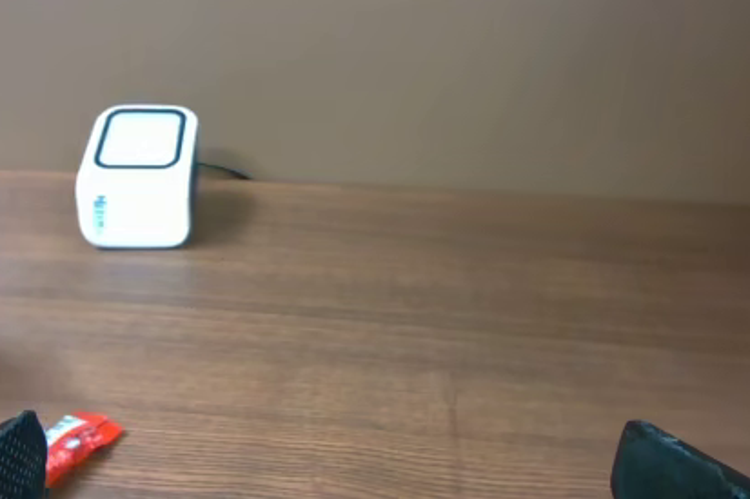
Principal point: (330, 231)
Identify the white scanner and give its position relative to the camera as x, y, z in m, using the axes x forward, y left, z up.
(0.479, 0.157, 0.048)
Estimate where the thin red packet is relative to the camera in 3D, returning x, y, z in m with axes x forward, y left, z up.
(0.306, 0.128, -0.105)
